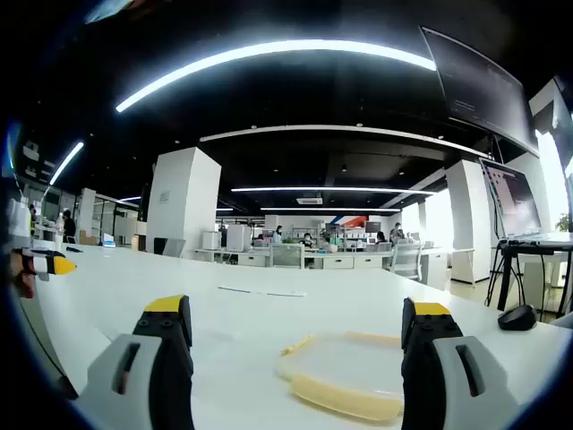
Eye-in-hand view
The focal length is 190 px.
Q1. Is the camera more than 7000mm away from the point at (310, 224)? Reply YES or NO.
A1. NO.

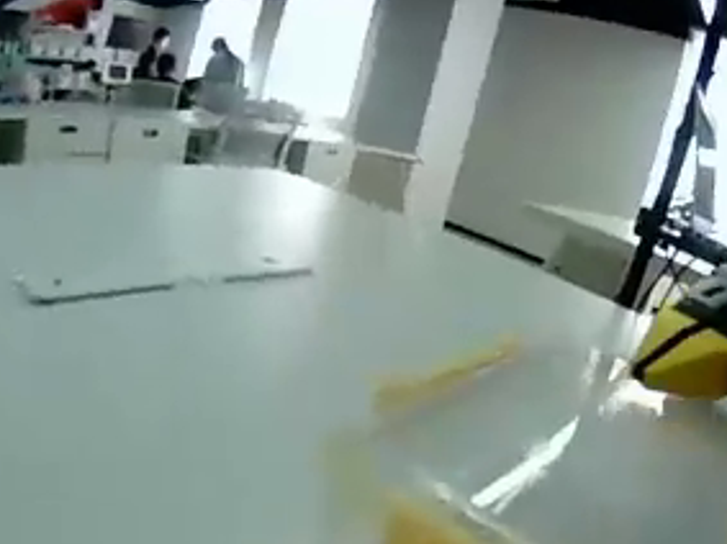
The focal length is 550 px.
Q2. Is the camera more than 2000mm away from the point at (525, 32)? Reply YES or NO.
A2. YES.

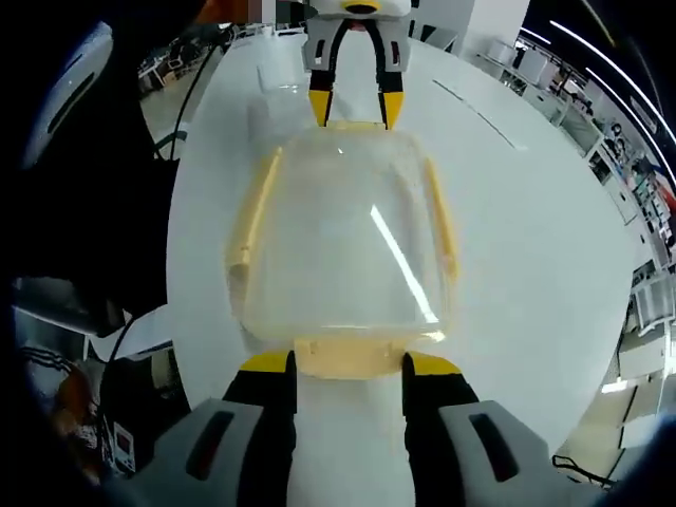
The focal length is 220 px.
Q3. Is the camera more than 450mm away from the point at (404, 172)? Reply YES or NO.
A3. NO.

